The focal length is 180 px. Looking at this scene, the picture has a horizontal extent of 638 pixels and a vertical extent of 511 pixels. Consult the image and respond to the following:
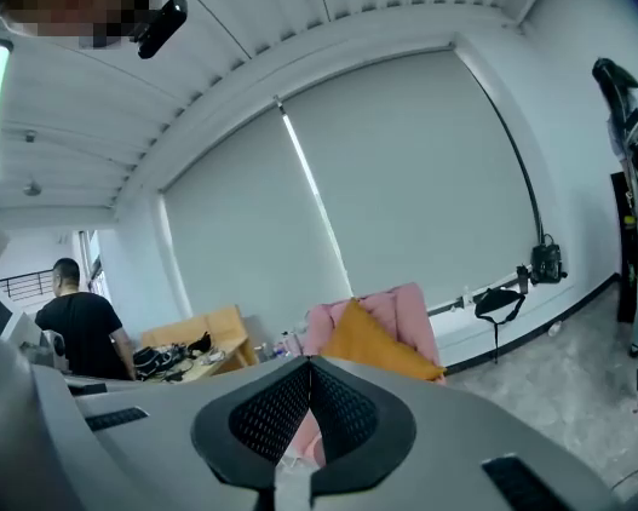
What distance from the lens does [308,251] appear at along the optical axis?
1413mm

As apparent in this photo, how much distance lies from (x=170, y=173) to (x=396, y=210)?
227.3 centimetres

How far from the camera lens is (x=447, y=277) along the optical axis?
3.871 feet

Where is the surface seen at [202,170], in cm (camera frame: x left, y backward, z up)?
(115.4, -156.4, 86.9)

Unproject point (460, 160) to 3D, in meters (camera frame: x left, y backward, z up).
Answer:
(-1.036, -1.080, 0.705)

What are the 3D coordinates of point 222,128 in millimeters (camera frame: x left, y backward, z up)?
(881, -1391, 1181)

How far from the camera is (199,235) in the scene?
1.62 m

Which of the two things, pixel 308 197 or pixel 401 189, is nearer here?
pixel 401 189

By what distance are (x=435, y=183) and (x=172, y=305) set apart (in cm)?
261.3

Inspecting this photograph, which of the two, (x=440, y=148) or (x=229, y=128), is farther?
(x=229, y=128)

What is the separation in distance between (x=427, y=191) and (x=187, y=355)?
2.14 m

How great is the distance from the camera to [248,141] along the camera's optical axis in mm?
1432

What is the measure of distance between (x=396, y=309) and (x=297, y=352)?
0.90 metres

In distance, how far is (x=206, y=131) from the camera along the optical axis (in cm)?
136.3

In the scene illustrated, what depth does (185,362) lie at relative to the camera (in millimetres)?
1002

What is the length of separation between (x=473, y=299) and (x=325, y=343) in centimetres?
114.9

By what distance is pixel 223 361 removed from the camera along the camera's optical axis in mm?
984

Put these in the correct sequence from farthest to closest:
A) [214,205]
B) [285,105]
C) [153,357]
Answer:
[214,205] > [285,105] > [153,357]

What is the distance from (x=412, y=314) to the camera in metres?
0.77

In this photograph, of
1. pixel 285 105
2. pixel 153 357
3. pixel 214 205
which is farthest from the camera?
pixel 214 205

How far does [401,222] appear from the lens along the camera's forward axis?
1.22m

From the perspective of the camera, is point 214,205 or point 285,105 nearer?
point 285,105

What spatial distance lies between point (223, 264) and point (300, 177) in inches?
40.98
